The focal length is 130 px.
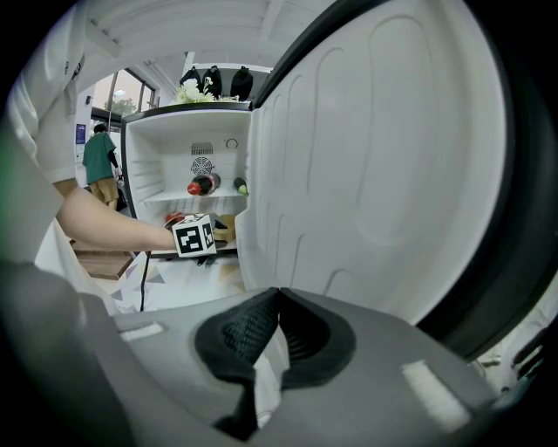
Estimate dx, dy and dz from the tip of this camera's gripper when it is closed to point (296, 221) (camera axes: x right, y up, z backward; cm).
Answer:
(2.8, 5.3, -6.7)

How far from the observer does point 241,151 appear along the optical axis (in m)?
0.487

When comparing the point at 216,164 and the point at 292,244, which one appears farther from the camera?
the point at 216,164

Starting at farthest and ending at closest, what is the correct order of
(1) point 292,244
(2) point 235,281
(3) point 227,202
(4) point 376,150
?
(3) point 227,202, (2) point 235,281, (1) point 292,244, (4) point 376,150

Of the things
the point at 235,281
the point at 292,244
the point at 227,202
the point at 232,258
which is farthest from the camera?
the point at 227,202

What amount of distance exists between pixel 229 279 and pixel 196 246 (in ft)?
0.611

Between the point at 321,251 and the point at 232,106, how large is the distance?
1.323ft

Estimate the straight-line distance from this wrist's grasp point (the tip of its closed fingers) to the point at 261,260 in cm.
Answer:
22.8

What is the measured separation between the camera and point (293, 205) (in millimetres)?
176

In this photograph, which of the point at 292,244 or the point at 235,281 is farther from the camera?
the point at 235,281

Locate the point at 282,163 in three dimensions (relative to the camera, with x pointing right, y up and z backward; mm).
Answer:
(2, 87, -190)

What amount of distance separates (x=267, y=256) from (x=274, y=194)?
147 millimetres

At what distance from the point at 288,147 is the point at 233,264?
40.3 cm

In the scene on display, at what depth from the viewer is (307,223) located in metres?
0.153

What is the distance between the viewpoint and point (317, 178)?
0.129 metres

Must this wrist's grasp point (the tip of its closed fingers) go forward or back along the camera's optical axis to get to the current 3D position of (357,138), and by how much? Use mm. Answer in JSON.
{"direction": "back", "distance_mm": 24}

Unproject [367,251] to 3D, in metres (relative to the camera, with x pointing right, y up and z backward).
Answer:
(0.065, -0.023, -0.086)

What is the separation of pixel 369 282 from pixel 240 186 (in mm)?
440

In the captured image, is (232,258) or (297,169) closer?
(297,169)

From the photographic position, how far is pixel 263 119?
23.4 centimetres

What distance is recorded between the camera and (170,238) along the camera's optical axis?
0.774ft

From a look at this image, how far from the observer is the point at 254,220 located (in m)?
0.337

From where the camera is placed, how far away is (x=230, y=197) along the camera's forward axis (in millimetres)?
560

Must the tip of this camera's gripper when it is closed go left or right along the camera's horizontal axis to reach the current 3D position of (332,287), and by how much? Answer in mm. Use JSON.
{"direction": "right", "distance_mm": 60}

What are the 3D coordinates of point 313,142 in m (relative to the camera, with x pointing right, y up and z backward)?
(0.035, 0.083, -0.126)

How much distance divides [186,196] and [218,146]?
0.253 meters

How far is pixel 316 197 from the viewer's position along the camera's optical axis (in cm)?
13.3
